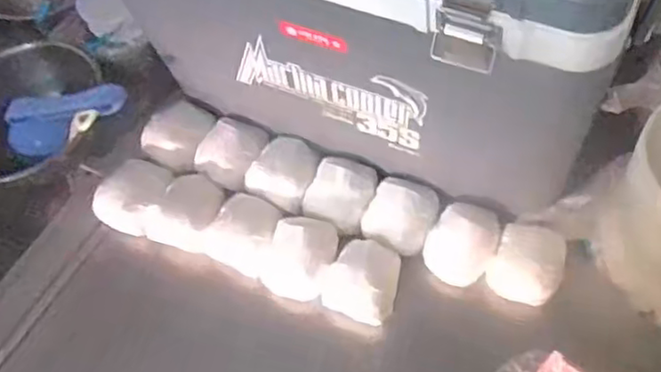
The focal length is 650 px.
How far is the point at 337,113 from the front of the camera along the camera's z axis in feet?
2.087

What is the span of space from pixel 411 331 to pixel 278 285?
14.6 cm

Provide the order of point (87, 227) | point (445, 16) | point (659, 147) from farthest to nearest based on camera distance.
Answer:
point (87, 227), point (659, 147), point (445, 16)

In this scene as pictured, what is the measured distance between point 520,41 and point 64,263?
574mm

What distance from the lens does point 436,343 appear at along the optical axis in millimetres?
695

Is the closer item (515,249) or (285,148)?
(515,249)

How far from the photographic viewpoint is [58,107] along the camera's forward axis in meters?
0.788

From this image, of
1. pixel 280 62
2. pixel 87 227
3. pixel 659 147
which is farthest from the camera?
pixel 87 227

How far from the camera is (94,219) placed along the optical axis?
786 mm

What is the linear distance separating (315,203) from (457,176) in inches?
6.35

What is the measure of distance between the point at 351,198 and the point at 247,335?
18.3cm

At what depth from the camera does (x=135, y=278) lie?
2.528 feet

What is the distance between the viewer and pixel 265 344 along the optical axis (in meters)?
0.729

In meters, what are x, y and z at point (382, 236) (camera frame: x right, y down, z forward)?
(0.057, 0.051, 0.690)

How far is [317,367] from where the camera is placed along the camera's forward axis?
2.290ft

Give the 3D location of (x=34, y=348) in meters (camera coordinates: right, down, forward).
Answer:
(-0.301, 0.163, 0.747)

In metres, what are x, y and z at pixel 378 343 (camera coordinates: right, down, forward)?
(0.052, 0.158, 0.684)

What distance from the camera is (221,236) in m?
0.712

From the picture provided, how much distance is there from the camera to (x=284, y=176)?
74.1 cm

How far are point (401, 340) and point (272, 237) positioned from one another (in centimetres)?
17.1

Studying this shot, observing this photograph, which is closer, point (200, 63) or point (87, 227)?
point (200, 63)

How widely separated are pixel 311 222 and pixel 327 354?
13.5 cm
